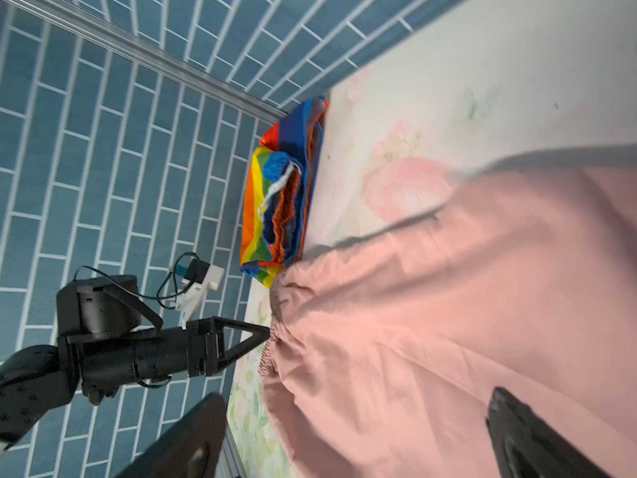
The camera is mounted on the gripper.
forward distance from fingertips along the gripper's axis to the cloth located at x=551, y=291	9.0 cm
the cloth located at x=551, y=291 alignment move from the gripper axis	13.9 cm right and 2.1 cm down
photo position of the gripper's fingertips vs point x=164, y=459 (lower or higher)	higher
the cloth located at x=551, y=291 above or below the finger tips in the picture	above
